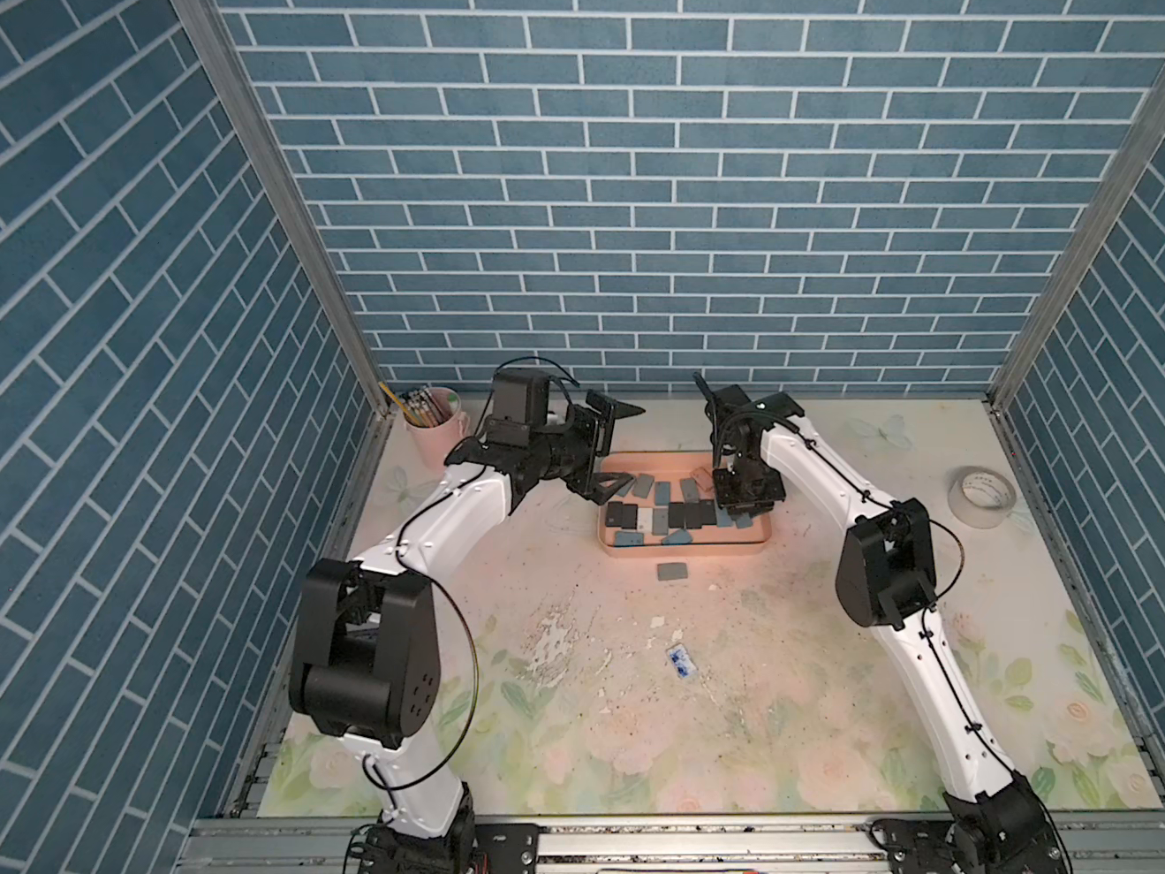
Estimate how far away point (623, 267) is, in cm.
105.9
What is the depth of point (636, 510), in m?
1.06
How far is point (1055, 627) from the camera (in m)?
0.94
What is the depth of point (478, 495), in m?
0.62
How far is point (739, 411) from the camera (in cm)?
82.0
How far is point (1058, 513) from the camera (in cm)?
111.2
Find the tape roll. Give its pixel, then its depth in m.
(981, 498), 1.096 m
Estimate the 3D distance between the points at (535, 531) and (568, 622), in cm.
17.6
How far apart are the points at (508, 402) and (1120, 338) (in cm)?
88.1
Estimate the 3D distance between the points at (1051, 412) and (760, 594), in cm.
61.4
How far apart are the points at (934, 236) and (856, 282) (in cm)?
13.5
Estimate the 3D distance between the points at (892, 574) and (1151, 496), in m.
0.47
